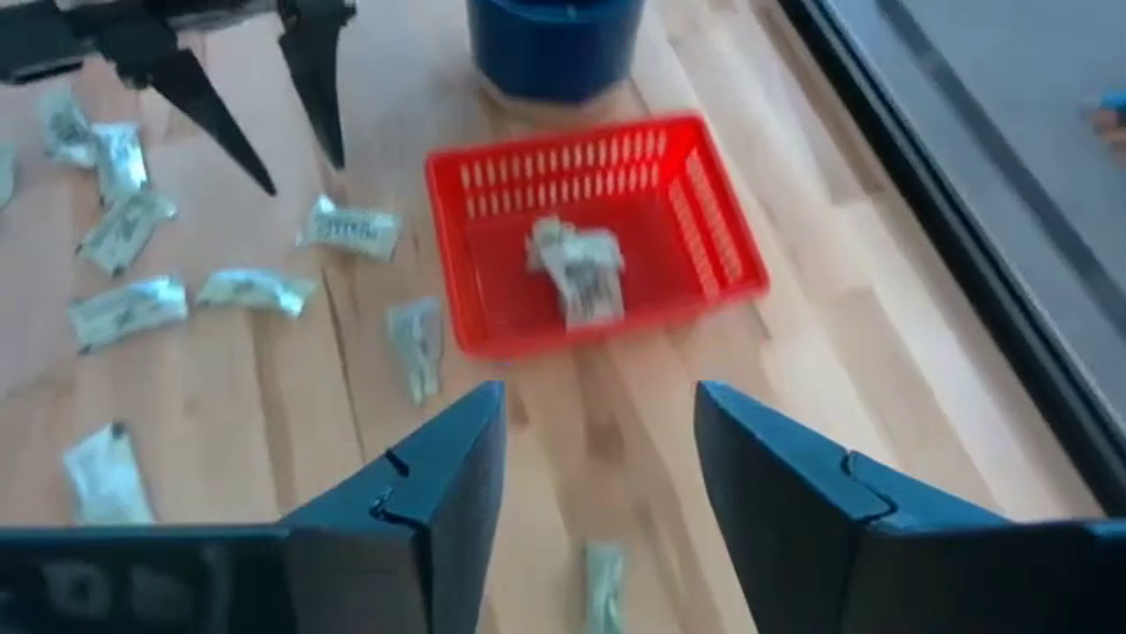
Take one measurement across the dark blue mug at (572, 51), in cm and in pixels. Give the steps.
Actual size ~ 9.4 cm
Edge pixels: (474, 51), (632, 51)
Size in pixels = 632 - 474 = 158 px
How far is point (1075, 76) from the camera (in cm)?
158.5
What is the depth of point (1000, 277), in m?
0.33
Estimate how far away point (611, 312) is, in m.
0.31
